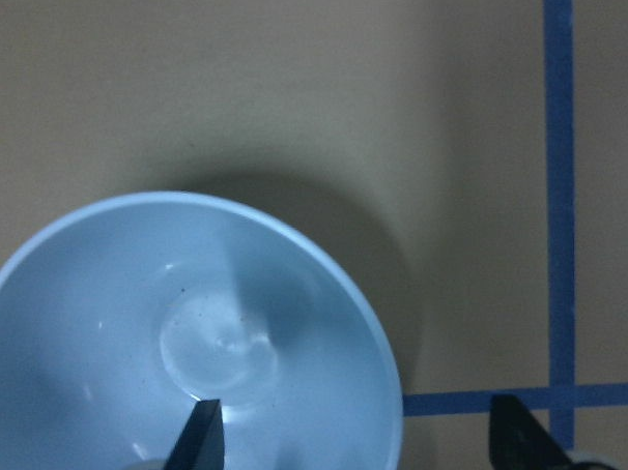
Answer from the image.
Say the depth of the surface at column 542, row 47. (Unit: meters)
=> ~0.172 meters
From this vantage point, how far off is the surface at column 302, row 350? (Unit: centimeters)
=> ~18.8 centimeters
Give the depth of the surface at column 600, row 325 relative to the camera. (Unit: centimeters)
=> ~18.8 centimeters
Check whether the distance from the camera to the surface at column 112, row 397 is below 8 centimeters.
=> no
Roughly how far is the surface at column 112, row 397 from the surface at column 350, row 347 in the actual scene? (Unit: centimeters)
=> ~9.4 centimeters
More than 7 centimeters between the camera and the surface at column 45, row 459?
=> yes
